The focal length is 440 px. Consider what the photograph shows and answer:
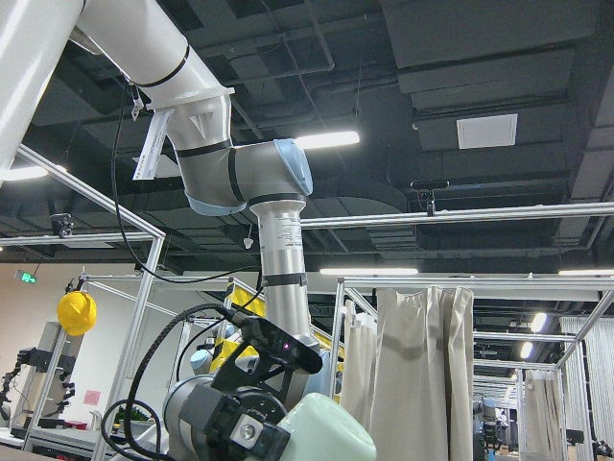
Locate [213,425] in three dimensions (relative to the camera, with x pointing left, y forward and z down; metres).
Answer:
(0.070, 0.328, 0.145)

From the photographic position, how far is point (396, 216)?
5.011 ft

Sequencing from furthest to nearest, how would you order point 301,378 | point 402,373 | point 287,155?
point 402,373 > point 287,155 > point 301,378

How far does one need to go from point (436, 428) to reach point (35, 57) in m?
1.721

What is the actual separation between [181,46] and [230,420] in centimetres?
65.0

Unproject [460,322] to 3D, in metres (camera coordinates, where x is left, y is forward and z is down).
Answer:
(-0.629, 1.828, 0.384)

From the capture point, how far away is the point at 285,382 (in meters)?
0.469

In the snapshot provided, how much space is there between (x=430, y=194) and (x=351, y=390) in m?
1.191

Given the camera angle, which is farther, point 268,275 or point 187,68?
point 268,275

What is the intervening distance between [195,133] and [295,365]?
52.5 cm

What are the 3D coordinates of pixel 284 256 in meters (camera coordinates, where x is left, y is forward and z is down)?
(0.046, 0.866, 0.054)

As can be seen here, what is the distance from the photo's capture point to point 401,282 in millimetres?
2005

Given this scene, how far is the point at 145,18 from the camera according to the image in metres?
0.687

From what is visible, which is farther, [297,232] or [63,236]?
[63,236]

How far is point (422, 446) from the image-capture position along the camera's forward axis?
1.718 m

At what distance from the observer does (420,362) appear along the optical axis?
1.866 meters

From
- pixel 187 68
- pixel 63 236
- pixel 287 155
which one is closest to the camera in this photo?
pixel 187 68

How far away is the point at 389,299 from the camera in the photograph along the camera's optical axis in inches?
80.94

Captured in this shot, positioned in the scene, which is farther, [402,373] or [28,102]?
[402,373]

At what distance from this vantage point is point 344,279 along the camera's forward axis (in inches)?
85.21

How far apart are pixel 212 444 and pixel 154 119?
1.932ft

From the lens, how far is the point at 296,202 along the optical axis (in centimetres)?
87.7

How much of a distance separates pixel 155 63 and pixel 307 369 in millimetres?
557
